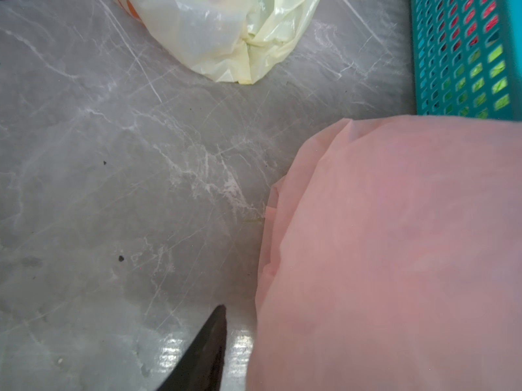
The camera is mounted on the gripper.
Camera stays still; the basket at (x=473, y=56) moves. Right or left to be horizontally centred?

left

Toward the yellow bag at (x=229, y=38), how far does the basket at (x=473, y=56) need to go in each camera direction: left/right, up/down, forward/back?

left by 0.183m, up by 0.000m, back by 0.019m

